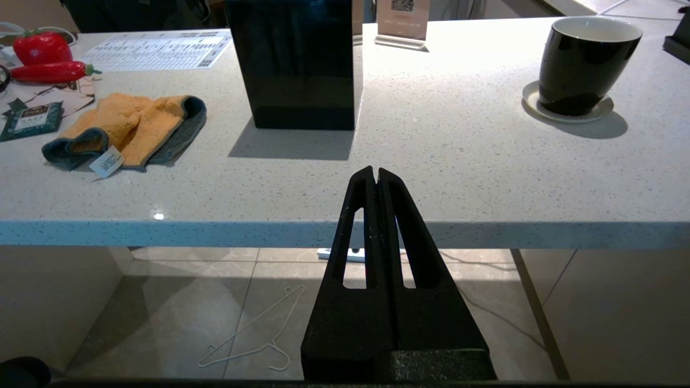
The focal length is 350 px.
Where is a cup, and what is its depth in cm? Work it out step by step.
Location: (585, 65)
Edge pixels: (543, 51), (615, 82)
Apparent size = √((615 − 543)² + (82 − 51)²) = 78 px
Actual size ≈ 9.0 cm
Depth = focal length × actual size ÷ apparent size = 350 × 9.0 ÷ 78 = 40.4 cm
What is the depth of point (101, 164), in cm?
40.2
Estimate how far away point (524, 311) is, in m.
1.237
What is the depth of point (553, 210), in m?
0.341
